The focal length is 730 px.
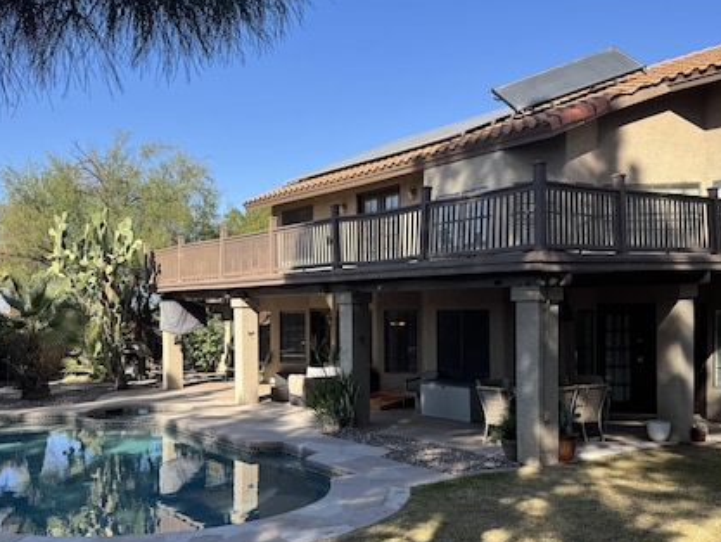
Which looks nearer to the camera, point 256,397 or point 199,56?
point 199,56

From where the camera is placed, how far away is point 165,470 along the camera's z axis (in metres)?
12.5

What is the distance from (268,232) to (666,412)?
8.81 m

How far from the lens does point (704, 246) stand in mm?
11750

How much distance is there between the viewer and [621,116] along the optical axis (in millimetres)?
13622

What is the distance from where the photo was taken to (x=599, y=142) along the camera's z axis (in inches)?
530

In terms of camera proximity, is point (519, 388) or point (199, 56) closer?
point (199, 56)

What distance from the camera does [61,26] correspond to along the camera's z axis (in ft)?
12.6

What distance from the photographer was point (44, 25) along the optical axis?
380 centimetres

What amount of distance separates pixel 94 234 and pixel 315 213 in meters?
6.35

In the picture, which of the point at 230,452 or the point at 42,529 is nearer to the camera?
the point at 42,529

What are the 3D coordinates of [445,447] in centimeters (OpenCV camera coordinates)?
(139, 291, 1182)

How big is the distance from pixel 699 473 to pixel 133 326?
17185 millimetres

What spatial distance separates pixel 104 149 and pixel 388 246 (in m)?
31.9

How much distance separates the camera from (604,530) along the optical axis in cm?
727

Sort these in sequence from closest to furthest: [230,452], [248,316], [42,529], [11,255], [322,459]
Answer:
[42,529] < [322,459] < [230,452] < [248,316] < [11,255]

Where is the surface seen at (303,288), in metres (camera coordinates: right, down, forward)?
(-1.21, 0.38, 15.47)

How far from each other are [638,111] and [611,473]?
23.3 ft

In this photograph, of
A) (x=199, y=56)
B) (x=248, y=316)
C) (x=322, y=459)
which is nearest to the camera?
(x=199, y=56)

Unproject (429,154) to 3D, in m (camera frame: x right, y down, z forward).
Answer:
(1.43, -2.38, 15.25)

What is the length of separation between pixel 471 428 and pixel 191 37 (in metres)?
11.1

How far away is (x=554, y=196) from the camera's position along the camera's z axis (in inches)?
398

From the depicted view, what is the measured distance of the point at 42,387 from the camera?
19330 millimetres
